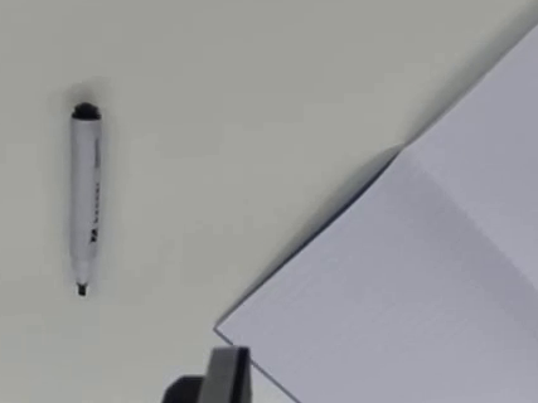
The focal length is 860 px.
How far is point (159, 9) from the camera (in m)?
0.501
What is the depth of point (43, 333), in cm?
56.1
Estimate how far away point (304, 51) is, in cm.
51.9
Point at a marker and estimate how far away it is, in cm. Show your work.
Pixel: (86, 115)
Edge pixels: (84, 295), (86, 102)
Size in pixels = sqrt((86 - 84)**2 + (295 - 102)**2) = 193 px
Real size ~ 12.2 cm
Distance = focal length * real size / size in pixels = 860 * 12.2 / 193 = 54.4 cm
